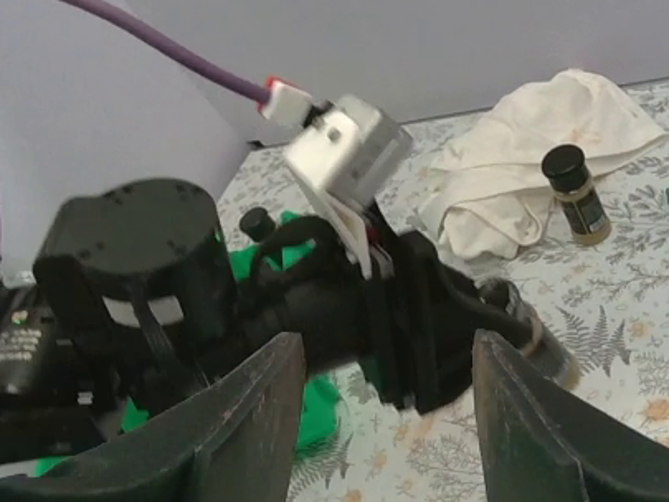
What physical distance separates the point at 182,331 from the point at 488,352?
162 millimetres

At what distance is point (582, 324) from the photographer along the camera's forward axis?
58.5cm

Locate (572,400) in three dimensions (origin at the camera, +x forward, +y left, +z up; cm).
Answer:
(9.7, -3.7, -2.3)

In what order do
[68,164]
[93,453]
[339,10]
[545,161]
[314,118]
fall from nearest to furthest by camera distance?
[93,453]
[314,118]
[545,161]
[339,10]
[68,164]

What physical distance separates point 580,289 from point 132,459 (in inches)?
23.46

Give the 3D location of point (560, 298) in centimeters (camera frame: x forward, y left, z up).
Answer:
(61.7, -22.2, -4.6)

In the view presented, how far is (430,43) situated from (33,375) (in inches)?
28.58

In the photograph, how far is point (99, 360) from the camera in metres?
0.29

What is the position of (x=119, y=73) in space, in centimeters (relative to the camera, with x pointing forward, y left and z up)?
(105.4, 33.5, 27.8)

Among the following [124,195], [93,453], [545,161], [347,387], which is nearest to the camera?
[93,453]

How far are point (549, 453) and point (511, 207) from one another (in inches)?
24.64

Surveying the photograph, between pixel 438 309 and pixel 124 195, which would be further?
pixel 438 309

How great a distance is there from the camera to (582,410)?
9.3 centimetres

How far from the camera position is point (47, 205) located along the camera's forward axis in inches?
37.97

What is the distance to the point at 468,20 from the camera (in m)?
0.82

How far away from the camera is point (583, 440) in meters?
0.08

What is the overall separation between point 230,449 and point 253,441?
13 millimetres

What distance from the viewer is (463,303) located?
0.31 meters

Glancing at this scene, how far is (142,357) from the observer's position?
27.8cm

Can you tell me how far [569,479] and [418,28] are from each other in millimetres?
869

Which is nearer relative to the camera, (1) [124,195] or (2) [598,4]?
(1) [124,195]

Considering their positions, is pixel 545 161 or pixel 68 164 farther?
pixel 68 164

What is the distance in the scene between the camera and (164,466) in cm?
7.3
